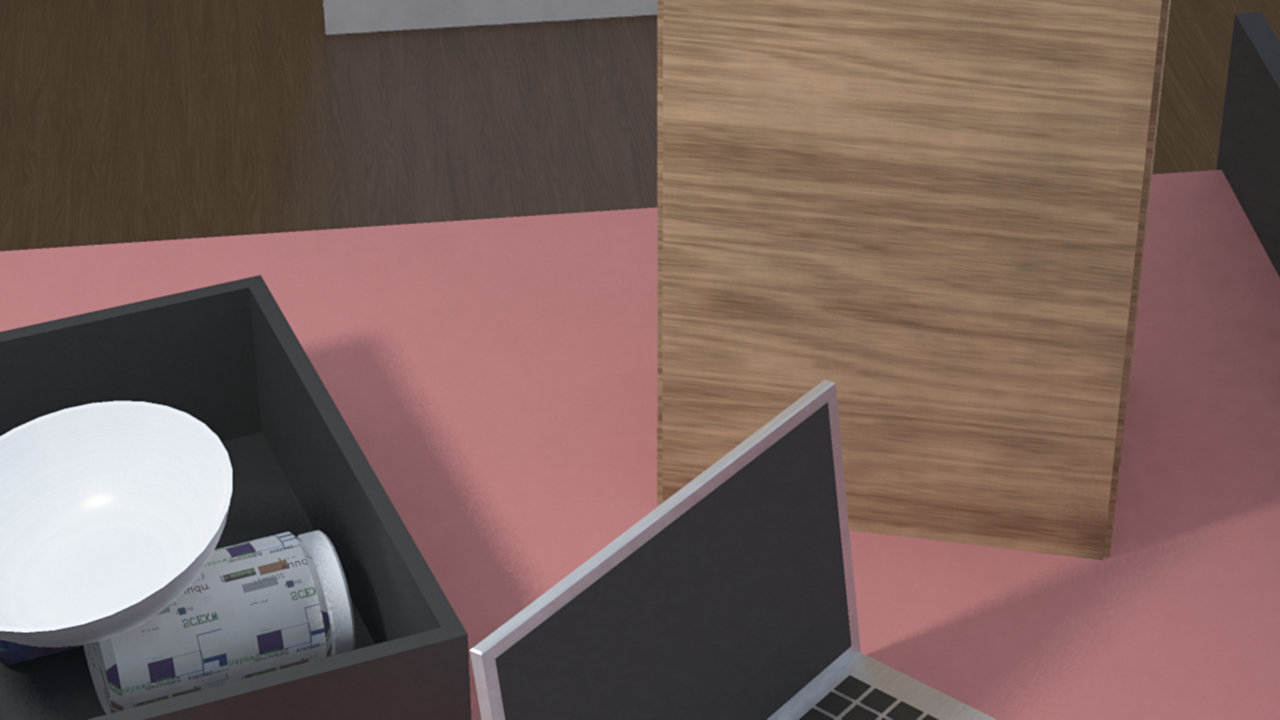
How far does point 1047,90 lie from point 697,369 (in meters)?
0.303

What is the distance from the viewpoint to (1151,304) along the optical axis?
2.217 metres

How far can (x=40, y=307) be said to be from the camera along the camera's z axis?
221.7 cm

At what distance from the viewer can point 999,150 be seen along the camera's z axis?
5.973ft

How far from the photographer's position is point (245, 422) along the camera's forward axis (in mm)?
2076

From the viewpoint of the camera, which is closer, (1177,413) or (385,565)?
(385,565)

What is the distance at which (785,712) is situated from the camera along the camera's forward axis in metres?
1.832

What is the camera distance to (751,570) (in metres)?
1.767

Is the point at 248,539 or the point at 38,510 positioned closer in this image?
the point at 38,510

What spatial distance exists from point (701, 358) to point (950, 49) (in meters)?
0.277

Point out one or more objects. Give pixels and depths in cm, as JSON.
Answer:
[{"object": "bowl", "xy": [105, 519], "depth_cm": 184.6}]

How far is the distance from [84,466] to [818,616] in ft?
1.470

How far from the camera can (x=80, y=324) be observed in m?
1.984

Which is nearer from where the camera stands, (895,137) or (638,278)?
(895,137)

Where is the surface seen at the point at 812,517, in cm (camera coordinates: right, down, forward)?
(10.1, 9.2, 180.4)

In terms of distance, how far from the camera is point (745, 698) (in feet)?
5.886

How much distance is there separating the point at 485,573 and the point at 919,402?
0.296 m

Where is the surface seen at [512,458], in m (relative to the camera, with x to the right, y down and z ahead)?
(-0.085, 0.066, 2.066)
